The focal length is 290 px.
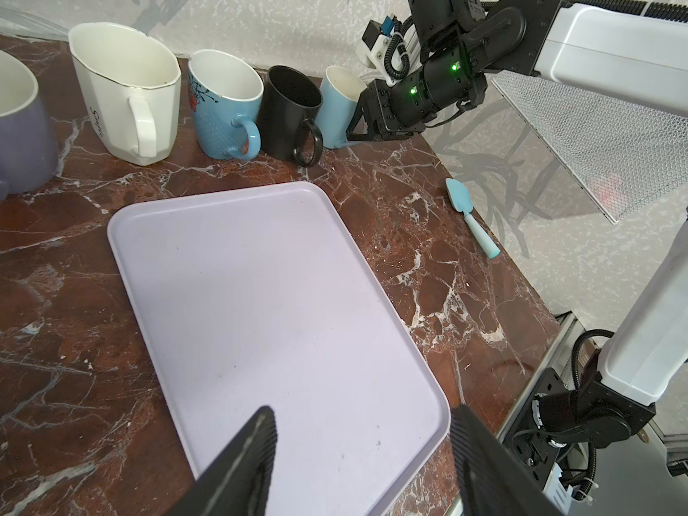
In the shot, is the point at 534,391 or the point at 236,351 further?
the point at 534,391

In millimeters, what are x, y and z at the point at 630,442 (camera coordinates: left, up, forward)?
(-537, -323, 505)

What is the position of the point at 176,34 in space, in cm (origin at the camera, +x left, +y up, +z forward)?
(27.3, 34.5, 49.6)

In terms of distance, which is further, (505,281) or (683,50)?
(505,281)

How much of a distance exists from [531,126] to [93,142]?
710 mm

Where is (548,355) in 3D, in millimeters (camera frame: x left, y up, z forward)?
(-394, -174, 528)

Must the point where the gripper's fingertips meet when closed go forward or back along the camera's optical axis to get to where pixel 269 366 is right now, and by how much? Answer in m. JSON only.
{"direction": "forward", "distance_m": 0.220}

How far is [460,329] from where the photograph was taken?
464 mm

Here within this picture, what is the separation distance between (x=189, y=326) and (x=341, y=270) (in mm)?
194

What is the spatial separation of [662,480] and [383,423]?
60.2cm

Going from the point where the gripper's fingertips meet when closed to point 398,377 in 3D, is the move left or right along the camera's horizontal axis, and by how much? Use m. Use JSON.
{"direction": "right", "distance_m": 0.066}

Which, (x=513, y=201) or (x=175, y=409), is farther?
(x=513, y=201)

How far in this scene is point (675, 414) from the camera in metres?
0.541

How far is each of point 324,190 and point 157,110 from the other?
0.794ft

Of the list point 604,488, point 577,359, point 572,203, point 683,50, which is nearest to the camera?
point 683,50

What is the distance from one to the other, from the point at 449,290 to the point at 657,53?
357mm

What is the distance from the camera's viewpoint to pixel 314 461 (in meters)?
0.288

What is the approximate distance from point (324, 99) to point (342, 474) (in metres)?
0.476

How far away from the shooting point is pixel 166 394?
0.861 feet

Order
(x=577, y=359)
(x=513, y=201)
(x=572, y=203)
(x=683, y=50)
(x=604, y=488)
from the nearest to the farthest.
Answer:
(x=683, y=50) → (x=604, y=488) → (x=577, y=359) → (x=572, y=203) → (x=513, y=201)

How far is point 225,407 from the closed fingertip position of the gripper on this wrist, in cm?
23.3

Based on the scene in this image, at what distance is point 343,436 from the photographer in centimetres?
31.0

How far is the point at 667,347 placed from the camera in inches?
11.00

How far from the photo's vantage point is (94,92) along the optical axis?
28.3 cm

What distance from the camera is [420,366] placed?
15.30 inches

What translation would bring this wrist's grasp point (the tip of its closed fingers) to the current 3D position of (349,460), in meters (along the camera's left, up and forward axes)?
(-0.001, -0.146, 0.207)

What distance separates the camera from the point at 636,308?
0.300 m
